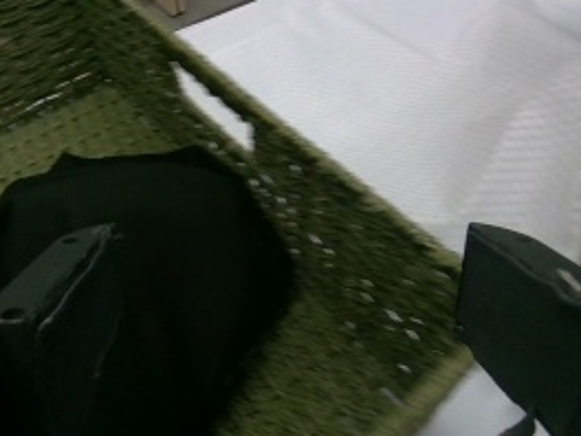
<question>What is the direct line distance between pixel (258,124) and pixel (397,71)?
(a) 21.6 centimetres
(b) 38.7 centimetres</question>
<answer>(a)</answer>
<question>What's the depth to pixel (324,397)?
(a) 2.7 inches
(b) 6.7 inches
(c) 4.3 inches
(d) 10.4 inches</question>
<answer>(d)</answer>
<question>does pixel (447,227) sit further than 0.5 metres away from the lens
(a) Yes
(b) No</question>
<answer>(b)</answer>
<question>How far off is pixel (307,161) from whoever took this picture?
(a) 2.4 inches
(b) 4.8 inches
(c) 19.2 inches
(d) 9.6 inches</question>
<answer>(d)</answer>
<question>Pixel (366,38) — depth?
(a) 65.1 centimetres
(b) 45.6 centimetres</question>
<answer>(b)</answer>
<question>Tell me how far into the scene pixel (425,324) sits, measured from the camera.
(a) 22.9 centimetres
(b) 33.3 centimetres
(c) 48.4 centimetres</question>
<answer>(a)</answer>
